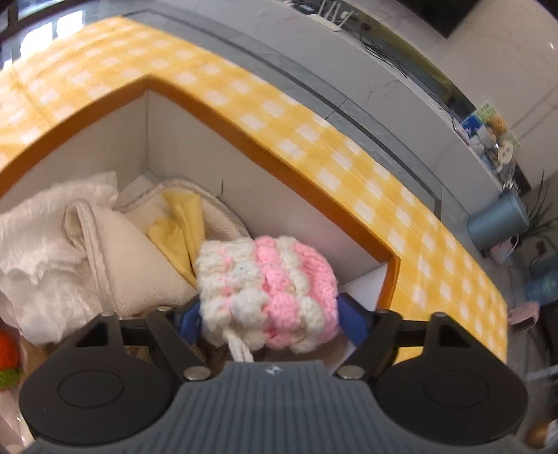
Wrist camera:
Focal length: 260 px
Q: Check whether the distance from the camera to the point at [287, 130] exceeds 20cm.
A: yes
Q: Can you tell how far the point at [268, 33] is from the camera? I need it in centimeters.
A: Approximately 126.6cm.
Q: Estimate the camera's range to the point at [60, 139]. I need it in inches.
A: 4.3in.
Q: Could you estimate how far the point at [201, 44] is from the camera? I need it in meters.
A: Estimated at 1.126m.
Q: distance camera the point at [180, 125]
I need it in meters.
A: About 0.167m.
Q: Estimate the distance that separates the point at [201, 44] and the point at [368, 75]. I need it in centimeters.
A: It's about 94.9cm.
